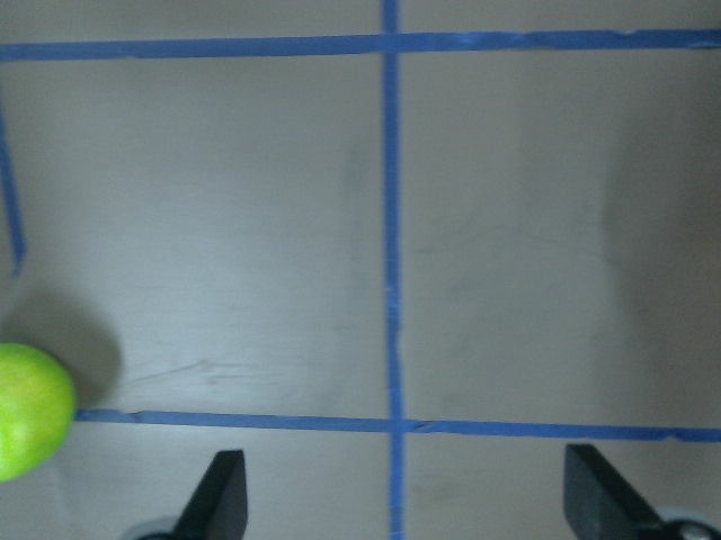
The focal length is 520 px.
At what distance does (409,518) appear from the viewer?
1.181 feet

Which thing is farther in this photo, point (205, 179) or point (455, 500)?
point (455, 500)

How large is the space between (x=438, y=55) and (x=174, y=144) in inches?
6.41

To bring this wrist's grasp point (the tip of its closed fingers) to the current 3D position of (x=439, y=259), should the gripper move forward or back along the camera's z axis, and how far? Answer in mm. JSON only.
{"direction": "forward", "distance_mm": 155}

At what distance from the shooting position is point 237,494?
136 millimetres

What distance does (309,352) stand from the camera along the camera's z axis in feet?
1.104

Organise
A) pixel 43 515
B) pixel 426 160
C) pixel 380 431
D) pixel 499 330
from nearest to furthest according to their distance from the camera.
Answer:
pixel 426 160 < pixel 499 330 < pixel 380 431 < pixel 43 515

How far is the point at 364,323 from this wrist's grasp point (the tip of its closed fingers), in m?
0.171

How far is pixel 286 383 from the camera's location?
34.3cm

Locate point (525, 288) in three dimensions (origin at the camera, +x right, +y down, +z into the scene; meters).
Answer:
(0.096, 0.013, 0.315)

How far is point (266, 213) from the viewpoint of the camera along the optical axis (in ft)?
1.040

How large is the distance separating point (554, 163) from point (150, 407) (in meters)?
0.305

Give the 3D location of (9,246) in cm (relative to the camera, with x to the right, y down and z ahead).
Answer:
(-23.2, -1.3, 33.6)

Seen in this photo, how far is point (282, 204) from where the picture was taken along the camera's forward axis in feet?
1.032

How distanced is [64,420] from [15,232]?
0.408ft

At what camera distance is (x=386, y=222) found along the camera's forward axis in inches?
12.29

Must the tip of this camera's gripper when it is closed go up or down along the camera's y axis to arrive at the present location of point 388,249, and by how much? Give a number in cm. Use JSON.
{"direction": "up", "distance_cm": 7.1}

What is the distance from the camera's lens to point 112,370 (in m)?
0.352

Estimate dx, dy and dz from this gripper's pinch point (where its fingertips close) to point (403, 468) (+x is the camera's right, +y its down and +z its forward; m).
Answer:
(0.014, 0.077, 0.191)

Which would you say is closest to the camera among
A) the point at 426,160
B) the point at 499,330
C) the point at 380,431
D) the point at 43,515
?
the point at 426,160

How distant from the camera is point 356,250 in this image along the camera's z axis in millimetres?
318

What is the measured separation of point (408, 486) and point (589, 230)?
8.09 inches

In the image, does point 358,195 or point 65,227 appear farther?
point 65,227

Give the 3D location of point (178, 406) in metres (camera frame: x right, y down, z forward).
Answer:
(-0.128, 0.096, 0.354)

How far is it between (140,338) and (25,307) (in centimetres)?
8.0

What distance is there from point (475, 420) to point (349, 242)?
0.142 meters

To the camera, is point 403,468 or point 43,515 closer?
point 403,468
